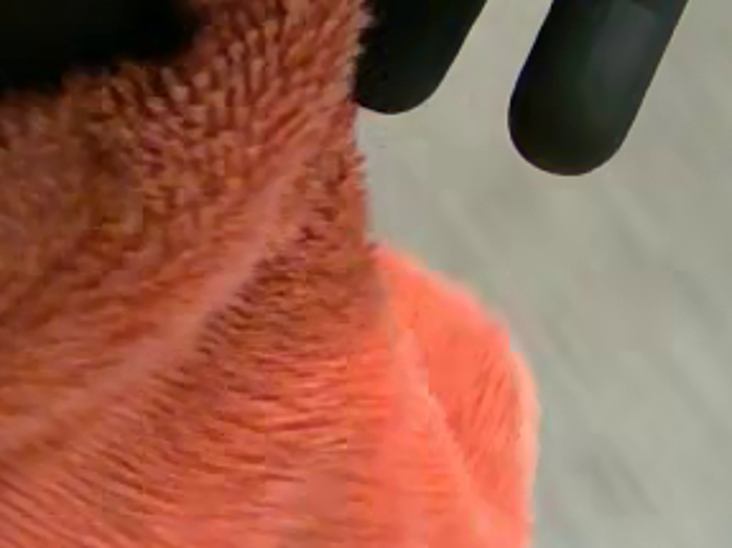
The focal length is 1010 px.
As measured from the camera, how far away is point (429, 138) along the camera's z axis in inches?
27.84

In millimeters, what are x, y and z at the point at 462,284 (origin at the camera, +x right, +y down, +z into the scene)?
(63, 5, 690)

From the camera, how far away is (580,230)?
66.1 cm

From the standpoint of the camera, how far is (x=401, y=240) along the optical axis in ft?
2.332

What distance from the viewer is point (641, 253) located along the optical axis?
2.118 feet

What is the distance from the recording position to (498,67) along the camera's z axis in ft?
2.267

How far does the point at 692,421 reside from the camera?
0.628 meters

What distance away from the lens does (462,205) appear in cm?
69.4

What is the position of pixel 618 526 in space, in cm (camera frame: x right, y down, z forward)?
(14.8, 14.7, 64.0)

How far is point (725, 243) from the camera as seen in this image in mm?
626

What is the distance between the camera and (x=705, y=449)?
62.4 centimetres
